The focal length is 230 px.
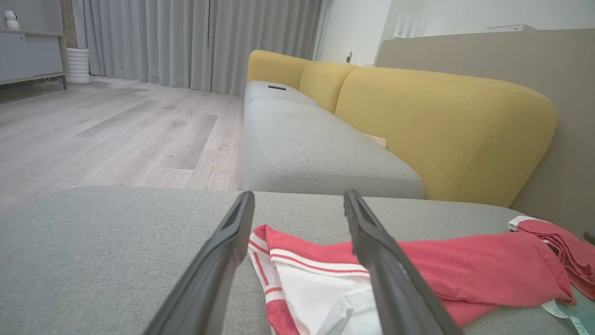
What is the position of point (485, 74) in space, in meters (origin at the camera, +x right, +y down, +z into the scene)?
(0.798, -0.438, 0.928)

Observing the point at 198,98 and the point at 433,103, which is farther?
the point at 198,98

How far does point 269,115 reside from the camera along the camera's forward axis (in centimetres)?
103.2

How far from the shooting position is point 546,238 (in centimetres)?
35.8

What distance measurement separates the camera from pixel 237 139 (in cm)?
172.8

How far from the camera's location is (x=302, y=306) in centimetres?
17.6

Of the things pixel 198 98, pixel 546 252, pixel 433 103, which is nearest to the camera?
pixel 546 252

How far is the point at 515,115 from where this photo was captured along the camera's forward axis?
0.61 metres

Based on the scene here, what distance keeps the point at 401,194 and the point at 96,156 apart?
4.653 ft

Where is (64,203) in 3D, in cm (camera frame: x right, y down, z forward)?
(-32.6, 3.6, 30.3)

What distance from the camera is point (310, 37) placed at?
3.34 metres

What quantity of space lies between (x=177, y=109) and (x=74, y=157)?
123.5 centimetres

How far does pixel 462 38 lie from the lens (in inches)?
41.20

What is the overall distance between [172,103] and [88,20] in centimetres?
182.8

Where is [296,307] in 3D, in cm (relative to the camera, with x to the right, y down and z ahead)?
(-0.1, 10.1, 17.5)

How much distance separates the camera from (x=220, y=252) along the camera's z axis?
0.07 metres

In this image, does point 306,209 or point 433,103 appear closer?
point 306,209

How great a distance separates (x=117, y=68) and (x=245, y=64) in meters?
1.73

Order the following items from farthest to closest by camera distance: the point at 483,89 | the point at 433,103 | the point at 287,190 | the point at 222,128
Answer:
the point at 222,128
the point at 433,103
the point at 483,89
the point at 287,190

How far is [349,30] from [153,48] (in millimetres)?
2582

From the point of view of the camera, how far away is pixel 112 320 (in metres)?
0.18

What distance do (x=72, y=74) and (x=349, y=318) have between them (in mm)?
3429

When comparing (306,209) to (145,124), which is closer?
(306,209)
